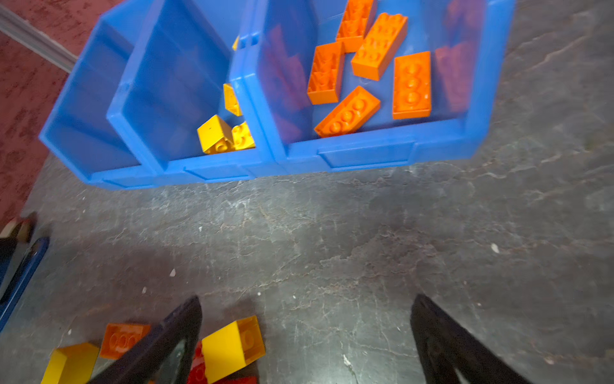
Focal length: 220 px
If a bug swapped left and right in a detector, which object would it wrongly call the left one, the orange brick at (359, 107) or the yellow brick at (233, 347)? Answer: the orange brick
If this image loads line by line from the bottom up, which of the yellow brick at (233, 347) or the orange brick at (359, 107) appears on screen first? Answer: the yellow brick
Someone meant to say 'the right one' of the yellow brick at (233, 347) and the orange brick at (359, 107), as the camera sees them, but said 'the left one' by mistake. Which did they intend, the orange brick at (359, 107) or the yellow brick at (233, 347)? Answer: the orange brick
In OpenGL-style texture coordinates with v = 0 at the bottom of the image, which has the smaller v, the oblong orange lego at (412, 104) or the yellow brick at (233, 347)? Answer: the yellow brick
